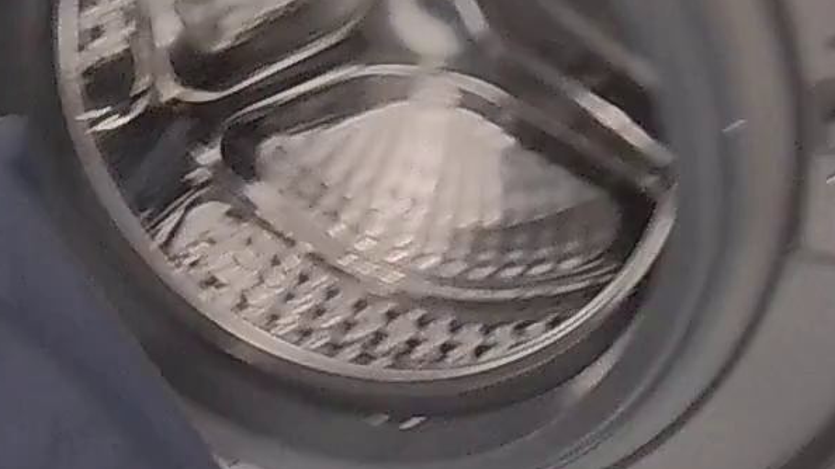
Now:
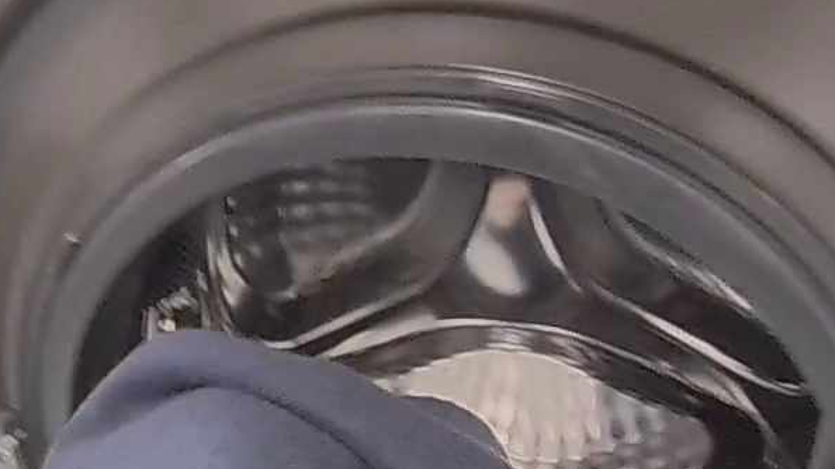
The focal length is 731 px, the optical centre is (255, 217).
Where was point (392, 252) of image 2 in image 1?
[318, 0]
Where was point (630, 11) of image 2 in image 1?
out of view
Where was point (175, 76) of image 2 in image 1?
out of view
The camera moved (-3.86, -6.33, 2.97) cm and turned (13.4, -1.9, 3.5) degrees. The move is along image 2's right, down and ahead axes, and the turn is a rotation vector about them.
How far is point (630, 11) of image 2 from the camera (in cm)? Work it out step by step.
In image 1: out of view, so can't triangulate
Depth ≈ 15.9 cm
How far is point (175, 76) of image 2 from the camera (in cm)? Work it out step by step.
In image 1: out of view, so can't triangulate
Depth ≈ 22.2 cm
